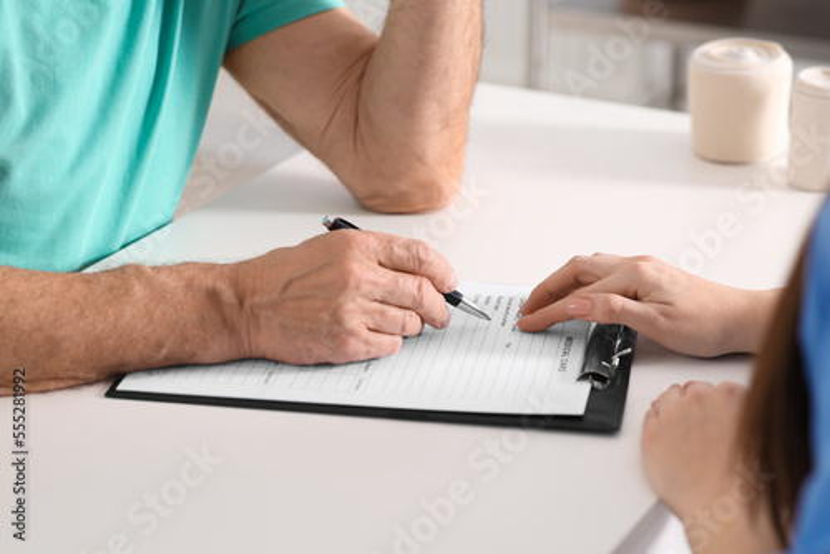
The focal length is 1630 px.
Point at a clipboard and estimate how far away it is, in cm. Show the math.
Location: (593, 370)
Edges: (105, 395), (628, 380)
Size in pixels = sqrt((628 - 105)**2 + (395 - 380)**2) = 523 px
Physical size ~ 30.2 cm
Distance from the camera = focal length * physical size / size in pixels = 1630 * 30.2 / 523 = 94.1 cm
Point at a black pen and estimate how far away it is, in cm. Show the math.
Location: (447, 296)
Edges: (326, 216), (488, 320)
Size in pixels = sqrt((488 - 326)**2 + (320 - 216)**2) = 193 px
Physical size ~ 12.1 cm
Distance from the camera = focal length * physical size / size in pixels = 1630 * 12.1 / 193 = 102.2 cm
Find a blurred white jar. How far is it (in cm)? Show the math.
Location: (739, 100)
Edges: (737, 161), (742, 38)
Size in pixels = sqrt((742 - 737)**2 + (161 - 38)**2) = 123 px
Physical size ~ 9.2 cm
Distance from the camera = focal length * physical size / size in pixels = 1630 * 9.2 / 123 = 121.9 cm
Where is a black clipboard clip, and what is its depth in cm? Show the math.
Location: (606, 354)
Edges: (591, 383), (623, 325)
Size in pixels = sqrt((623 - 591)**2 + (383 - 325)**2) = 66 px
Physical size ~ 3.9 cm
Distance from the camera = focal length * physical size / size in pixels = 1630 * 3.9 / 66 = 96.3 cm
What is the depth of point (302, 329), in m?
0.978
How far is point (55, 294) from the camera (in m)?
0.989
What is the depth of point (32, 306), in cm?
97.8
